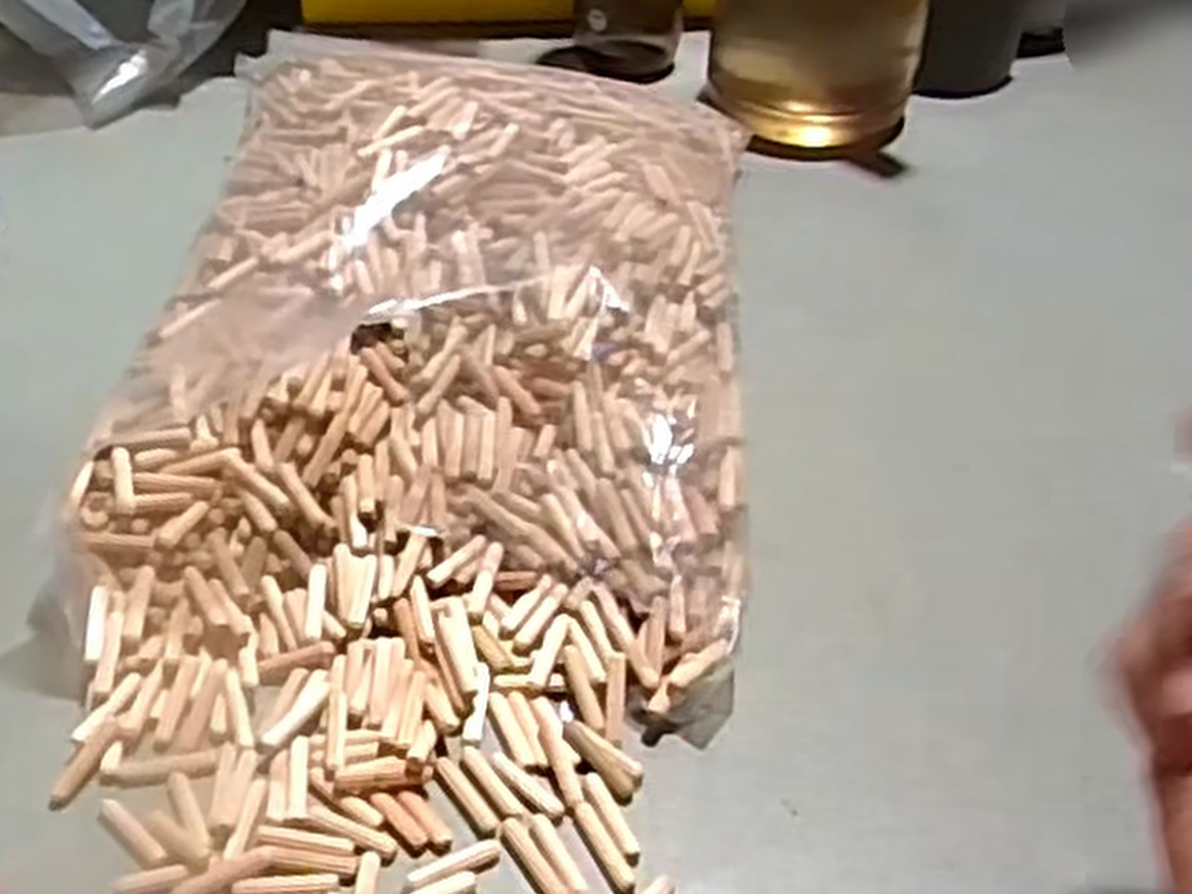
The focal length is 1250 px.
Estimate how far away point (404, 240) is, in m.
0.457
